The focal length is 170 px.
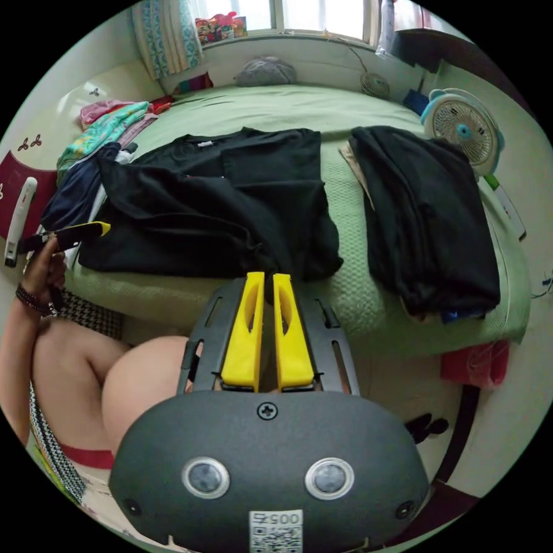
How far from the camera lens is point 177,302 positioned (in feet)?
0.707

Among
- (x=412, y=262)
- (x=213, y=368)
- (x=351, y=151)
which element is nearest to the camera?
(x=213, y=368)

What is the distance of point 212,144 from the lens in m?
0.329

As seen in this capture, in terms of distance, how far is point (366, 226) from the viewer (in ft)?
0.702

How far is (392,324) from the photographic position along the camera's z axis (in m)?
0.185

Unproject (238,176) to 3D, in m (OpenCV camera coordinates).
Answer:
(-0.068, -0.178, 0.273)

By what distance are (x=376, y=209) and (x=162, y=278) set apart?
30.4 centimetres

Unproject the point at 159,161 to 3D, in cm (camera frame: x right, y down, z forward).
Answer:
(-29.4, -29.3, 32.0)

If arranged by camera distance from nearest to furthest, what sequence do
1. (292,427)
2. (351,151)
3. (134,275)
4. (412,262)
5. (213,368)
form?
(292,427) < (213,368) < (412,262) < (134,275) < (351,151)

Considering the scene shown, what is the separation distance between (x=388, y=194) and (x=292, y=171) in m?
0.162

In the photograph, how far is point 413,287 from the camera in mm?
130

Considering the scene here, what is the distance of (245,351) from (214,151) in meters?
0.414

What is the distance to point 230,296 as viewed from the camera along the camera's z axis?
0.094m

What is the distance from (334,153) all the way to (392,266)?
0.266 meters

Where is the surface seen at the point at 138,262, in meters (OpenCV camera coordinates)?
(-0.217, -0.024, 0.219)

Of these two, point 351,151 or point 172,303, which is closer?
point 172,303

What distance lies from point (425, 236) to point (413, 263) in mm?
31

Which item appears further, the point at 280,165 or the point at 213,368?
the point at 280,165

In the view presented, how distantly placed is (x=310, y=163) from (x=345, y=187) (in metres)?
0.078

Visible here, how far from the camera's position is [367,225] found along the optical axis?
214 mm

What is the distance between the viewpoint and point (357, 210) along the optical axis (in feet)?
0.753

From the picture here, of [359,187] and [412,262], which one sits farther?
[359,187]

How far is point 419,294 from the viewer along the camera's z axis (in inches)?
4.85
